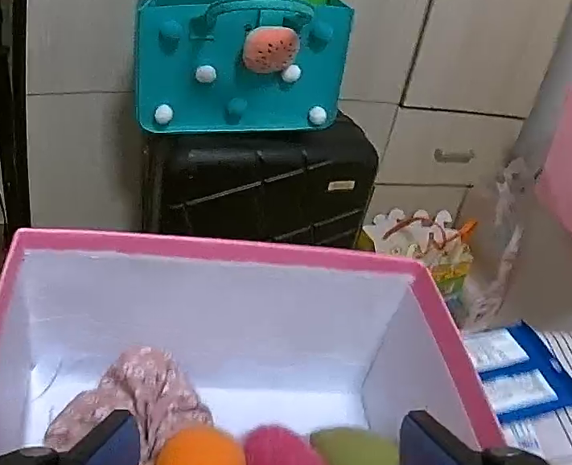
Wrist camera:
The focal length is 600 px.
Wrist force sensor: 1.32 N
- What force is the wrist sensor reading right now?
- 1.32 N
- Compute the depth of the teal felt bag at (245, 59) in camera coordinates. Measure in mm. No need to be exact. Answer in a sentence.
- From the viewpoint of this photo, the teal felt bag at (245, 59) is 741mm away.
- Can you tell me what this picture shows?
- An open white box with a pink rim holds a bunched-up pinkish cloth and some colourful rounded items, with luggage and pale cabinets in the background.
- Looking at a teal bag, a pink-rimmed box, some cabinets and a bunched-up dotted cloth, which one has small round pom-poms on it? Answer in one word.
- Bag
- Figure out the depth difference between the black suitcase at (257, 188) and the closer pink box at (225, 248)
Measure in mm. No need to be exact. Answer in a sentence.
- Taking the pink box at (225, 248) as the reference, the black suitcase at (257, 188) is farther away by 592mm.
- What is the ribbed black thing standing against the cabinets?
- A hard-shell suitcase
